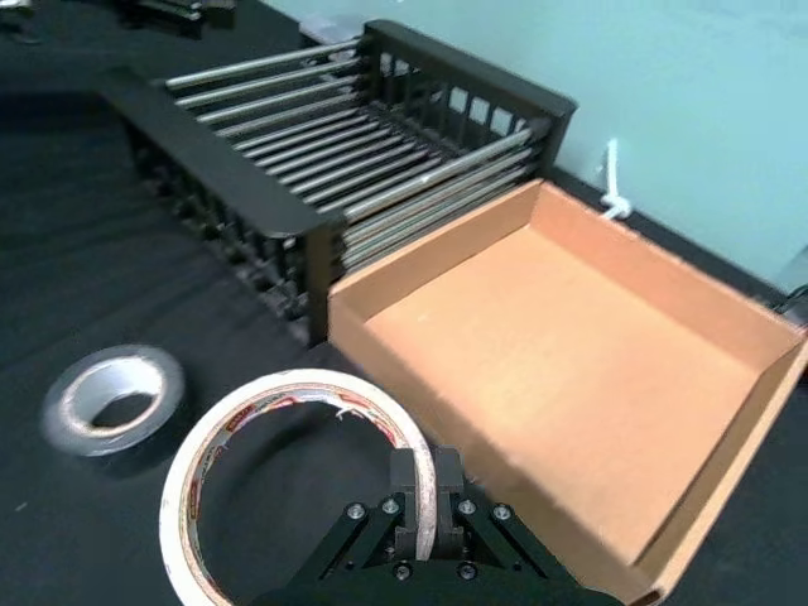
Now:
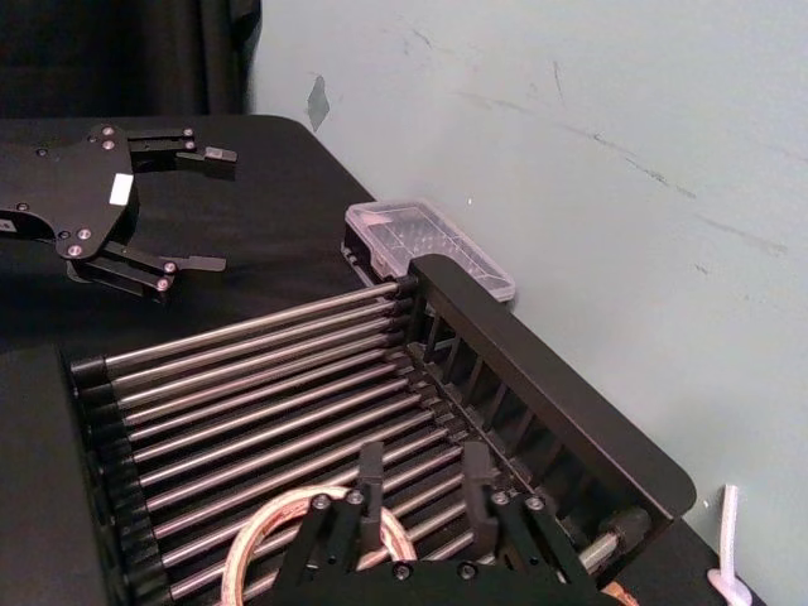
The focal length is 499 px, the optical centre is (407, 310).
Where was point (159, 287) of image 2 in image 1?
[192, 17]
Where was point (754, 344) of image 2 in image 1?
[610, 24]
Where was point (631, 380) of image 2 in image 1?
hidden
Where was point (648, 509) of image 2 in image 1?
[548, 116]
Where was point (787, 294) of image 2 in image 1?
out of view
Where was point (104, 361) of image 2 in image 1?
[165, 81]
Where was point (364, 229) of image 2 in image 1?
[318, 32]
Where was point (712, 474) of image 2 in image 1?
[599, 139]
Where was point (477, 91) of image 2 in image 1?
out of view
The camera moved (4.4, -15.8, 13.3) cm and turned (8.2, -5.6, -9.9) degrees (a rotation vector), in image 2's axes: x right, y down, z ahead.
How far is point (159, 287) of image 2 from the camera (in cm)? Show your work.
Same point in image 1: (192, 17)
Lens distortion: small
Corrected for the turn = (192, 17) rotated by (-8.2, 5.6, 9.9) degrees = (302, 88)
Disparity in y = 88 − 287 = -199 px
Pixels from centre = 88 − 310 = -222 px
Depth = (focal length × move down − pixels from centre × move ahead) / disparity = (499 × (-15.8) − (-222) × 13.3) / (-199) = (-7884.2 − (-2952.6)) / (-199) = -4931.6 / (-199) = 24.8 cm
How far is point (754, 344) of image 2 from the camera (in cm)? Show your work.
Same point in image 1: (610, 24)
Lens distortion: small
Corrected for the turn = (610, 24) rotated by (-8.2, 5.6, 9.9) degrees = (694, 142)
Disparity in y = 142 − 344 = -202 px
Pixels from centre = 142 − 310 = -168 px
Depth = (focal length × move down − pixels from centre × move ahead) / disparity = (499 × (-15.8) − (-168) × 13.3) / (-202) = (-7884.2 − (-2234.4)) / (-202) = -5649.8 / (-202) = 28.0 cm
